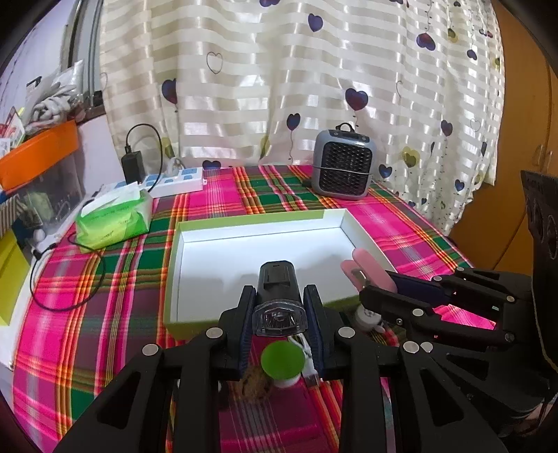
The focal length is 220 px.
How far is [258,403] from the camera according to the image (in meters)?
0.14

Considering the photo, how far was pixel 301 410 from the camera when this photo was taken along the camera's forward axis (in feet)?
0.43

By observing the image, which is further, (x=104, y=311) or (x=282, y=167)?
(x=282, y=167)

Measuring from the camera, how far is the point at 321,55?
361mm

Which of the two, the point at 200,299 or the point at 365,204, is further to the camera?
the point at 365,204

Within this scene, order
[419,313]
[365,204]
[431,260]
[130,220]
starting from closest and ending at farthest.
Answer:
[419,313] < [130,220] < [431,260] < [365,204]

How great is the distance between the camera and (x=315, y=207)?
38.4cm

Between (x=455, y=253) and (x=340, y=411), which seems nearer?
(x=340, y=411)

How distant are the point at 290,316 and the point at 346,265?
7.3cm

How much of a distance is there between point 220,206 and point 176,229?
0.13 m

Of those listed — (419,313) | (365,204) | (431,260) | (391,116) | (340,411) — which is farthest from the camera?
(391,116)

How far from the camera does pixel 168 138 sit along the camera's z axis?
40.9cm

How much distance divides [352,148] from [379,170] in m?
0.30

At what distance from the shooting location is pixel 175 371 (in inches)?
2.43

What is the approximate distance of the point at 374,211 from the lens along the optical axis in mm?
392

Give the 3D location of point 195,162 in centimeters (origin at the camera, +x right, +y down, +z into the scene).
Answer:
(-20.4, -17.9, 47.1)

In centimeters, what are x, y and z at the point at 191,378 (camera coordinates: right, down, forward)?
(-2.7, 4.5, 5.3)

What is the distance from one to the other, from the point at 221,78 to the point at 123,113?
0.23 metres

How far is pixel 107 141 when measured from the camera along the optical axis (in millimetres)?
363

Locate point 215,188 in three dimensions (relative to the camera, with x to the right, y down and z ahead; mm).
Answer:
(-130, -99, 421)

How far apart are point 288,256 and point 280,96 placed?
0.36 m

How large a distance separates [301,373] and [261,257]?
0.488ft

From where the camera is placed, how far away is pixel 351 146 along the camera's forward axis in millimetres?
344
